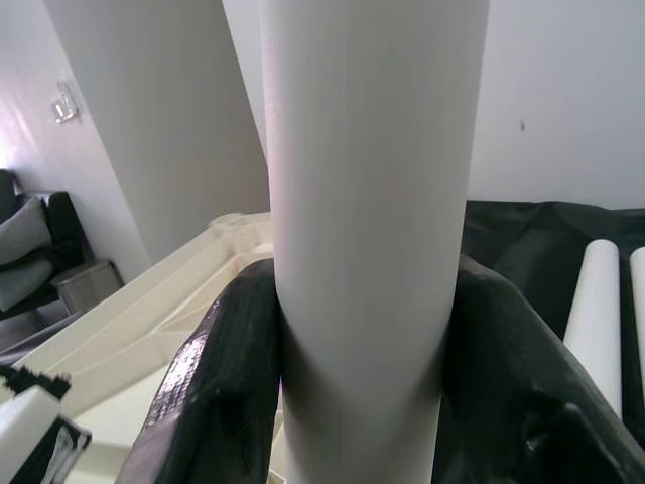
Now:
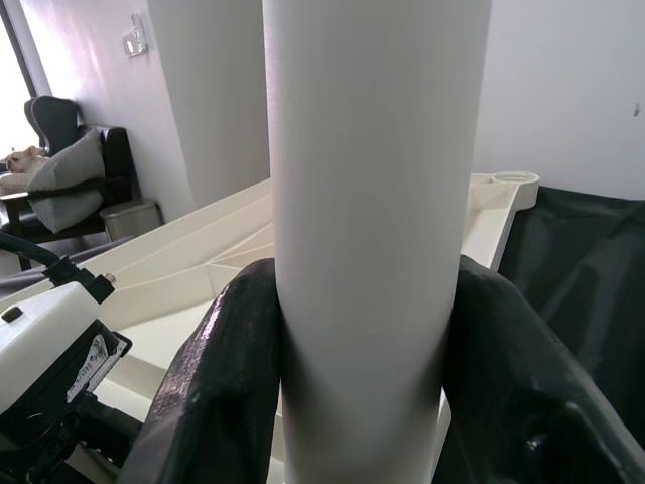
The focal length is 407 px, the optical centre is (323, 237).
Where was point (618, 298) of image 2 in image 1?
hidden
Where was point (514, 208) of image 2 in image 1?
hidden
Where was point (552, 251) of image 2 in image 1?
hidden
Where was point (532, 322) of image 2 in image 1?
on the gripper
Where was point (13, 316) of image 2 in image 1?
out of view
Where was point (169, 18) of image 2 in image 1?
[97, 81]
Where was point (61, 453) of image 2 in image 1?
out of view
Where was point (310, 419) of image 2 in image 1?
on the gripper
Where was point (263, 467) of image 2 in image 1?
on the gripper
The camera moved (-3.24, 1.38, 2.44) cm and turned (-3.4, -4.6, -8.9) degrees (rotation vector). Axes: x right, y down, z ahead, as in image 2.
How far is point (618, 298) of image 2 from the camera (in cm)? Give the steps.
In image 1: hidden, so can't triangulate
Estimated depth ≈ 28.2 cm
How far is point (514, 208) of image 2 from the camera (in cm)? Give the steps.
In image 1: hidden, so can't triangulate
Estimated depth ≈ 45.0 cm
